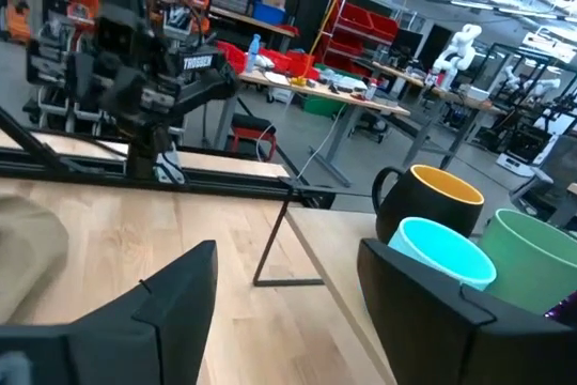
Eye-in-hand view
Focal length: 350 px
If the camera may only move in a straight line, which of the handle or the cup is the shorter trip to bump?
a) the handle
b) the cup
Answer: b
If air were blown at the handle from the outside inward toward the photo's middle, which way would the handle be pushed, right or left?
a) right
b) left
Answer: b
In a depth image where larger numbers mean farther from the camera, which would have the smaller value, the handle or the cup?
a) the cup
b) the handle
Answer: a
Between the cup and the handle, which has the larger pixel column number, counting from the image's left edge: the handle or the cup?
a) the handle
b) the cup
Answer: b
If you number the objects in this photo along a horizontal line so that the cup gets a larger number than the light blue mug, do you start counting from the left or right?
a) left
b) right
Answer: a
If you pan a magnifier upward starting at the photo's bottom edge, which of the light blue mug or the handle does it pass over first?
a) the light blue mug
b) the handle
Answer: a
